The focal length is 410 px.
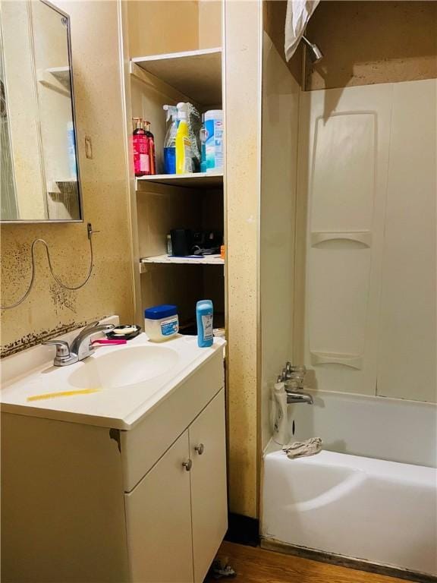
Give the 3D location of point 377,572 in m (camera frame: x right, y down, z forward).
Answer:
(0.58, 1.03, 1.51)

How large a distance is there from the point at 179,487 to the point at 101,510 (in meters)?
0.27

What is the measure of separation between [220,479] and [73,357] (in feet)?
2.22

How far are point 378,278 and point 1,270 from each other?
163 cm

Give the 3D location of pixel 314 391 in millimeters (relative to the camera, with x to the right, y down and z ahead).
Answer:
(502, 522, 2156)

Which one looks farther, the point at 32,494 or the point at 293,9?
the point at 293,9

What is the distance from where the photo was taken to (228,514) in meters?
1.70

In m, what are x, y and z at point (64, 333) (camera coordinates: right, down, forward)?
(-0.49, 0.13, 1.31)

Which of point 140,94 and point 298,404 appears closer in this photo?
point 140,94

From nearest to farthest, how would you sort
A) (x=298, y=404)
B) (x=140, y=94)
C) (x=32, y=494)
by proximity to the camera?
(x=32, y=494) < (x=140, y=94) < (x=298, y=404)

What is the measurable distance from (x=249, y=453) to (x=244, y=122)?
1241mm

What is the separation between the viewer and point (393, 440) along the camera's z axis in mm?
1984

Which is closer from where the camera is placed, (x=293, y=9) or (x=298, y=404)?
(x=293, y=9)

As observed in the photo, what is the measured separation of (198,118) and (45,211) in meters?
0.83

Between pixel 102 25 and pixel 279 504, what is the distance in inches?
74.7

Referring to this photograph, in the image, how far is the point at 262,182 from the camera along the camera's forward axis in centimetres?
144

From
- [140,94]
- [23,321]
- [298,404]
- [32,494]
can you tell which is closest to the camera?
[32,494]

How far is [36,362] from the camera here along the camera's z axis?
46.0 inches

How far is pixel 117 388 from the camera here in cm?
102

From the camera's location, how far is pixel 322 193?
2035 millimetres

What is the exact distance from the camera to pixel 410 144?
187 cm

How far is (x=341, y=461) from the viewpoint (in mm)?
1565

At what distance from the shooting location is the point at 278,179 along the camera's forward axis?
169 cm
